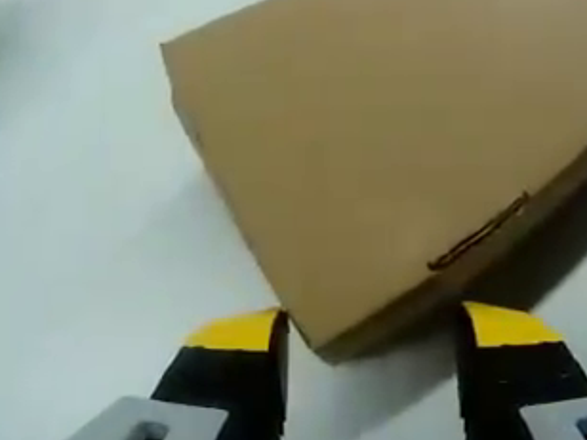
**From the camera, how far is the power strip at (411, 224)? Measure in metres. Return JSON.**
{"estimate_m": null}

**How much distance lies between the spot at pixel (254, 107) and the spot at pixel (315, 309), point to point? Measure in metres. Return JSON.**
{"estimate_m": 0.075}

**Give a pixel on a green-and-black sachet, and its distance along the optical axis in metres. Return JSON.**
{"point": null, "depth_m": null}

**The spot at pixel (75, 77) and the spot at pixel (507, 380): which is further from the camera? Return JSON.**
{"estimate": "spot at pixel (75, 77)"}

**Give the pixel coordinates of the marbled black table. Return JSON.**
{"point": null}

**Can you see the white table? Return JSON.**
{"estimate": true}

